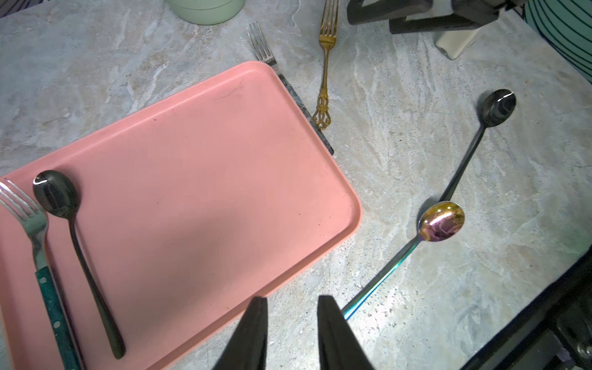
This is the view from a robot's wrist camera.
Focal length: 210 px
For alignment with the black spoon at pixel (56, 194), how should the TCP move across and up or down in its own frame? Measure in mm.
In the tool frame, pointing the fingers straight at the black spoon at pixel (56, 194) calls for a shift of 269 millimeters left and 25 millimeters down.

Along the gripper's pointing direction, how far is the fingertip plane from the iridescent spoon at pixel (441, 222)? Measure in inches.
Approximately 5.5 inches.

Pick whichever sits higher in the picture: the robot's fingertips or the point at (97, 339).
The robot's fingertips are higher in the picture.

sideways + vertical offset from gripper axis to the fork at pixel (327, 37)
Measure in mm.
Aligning the claw with the fork at pixel (327, 37) in the gripper's own frame takes 57 millimeters right and 139 millimeters up.

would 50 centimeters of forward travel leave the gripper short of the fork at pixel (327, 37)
No

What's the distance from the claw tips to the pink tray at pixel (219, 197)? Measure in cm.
Distance is 19.2 centimeters.

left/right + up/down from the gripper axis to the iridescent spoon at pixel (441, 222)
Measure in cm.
To line the gripper up with the iridescent spoon at pixel (441, 222) in its own frame, it should move 17.7 centimeters right and 6.0 centimeters down.

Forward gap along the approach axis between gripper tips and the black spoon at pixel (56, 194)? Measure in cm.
Looks like 14.3 centimeters.

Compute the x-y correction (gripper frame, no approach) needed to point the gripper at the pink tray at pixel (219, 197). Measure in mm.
In the gripper's frame, pointing the fingers straight at the pink tray at pixel (219, 197) calls for a shift of 93 millimeters left and 40 millimeters down.

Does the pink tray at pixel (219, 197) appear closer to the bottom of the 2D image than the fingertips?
No.

